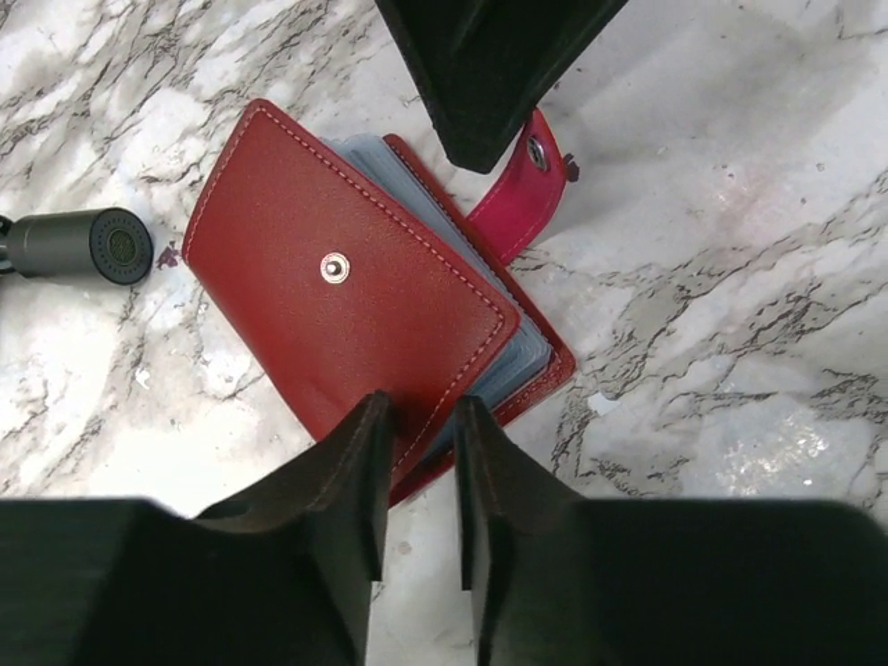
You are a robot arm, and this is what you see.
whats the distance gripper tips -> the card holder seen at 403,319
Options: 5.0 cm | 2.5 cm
2.5 cm
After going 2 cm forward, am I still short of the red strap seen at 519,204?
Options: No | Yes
Yes
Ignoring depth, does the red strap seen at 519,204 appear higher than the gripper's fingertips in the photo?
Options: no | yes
yes
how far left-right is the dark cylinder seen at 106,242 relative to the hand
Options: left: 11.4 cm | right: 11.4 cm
left: 11.4 cm
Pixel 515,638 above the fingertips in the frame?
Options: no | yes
no
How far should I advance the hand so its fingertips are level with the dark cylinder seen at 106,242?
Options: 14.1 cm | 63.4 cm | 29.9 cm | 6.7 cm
6.7 cm
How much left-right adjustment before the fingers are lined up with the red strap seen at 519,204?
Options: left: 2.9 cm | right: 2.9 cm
right: 2.9 cm
